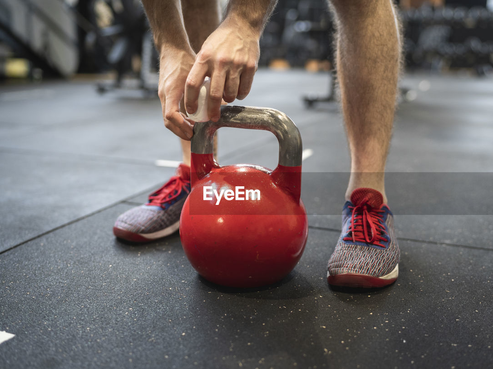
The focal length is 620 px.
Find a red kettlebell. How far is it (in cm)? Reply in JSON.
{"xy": [245, 206], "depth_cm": 96.1}
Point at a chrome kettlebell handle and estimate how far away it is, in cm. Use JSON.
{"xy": [256, 123], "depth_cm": 96.5}
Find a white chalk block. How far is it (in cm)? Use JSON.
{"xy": [202, 104], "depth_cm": 92.6}
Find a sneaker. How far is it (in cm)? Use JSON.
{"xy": [365, 244], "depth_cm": 111.6}
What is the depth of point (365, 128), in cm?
121.5
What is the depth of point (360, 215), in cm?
116.9
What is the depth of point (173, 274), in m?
1.096
